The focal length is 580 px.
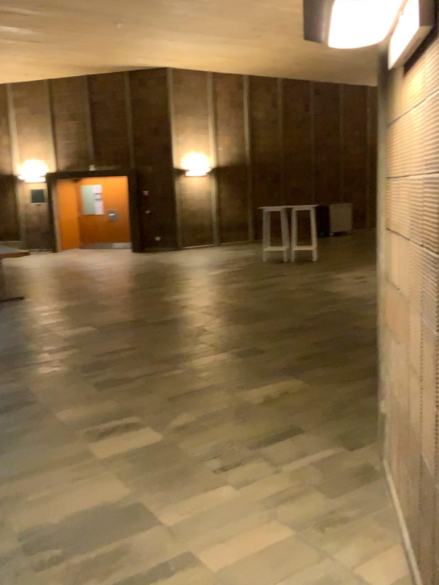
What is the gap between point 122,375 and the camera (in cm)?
489

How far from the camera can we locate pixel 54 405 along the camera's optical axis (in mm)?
4311

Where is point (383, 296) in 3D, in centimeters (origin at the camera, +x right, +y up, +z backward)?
(83, -2, -289)

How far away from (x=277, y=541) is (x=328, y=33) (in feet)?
6.90

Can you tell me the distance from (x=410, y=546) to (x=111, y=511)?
55.5 inches

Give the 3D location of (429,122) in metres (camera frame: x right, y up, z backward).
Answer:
(0.66, 0.54, -1.78)

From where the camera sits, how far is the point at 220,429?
12.3ft

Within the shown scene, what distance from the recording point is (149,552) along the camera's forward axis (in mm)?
2540

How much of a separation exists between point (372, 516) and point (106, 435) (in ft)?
5.91

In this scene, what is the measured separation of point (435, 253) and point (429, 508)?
84 centimetres

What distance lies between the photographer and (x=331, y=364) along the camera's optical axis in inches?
194

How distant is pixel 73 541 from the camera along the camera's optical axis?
264 cm

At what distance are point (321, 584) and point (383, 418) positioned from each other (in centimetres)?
102

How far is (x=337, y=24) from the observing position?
1984 mm

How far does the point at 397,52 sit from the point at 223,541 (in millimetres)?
2154

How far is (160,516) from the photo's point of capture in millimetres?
2802

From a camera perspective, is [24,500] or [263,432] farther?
[263,432]

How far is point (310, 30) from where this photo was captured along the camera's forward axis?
2.05 meters

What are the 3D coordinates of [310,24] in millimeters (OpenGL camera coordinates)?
(324, 956, -2020)

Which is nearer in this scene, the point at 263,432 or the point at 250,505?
the point at 250,505
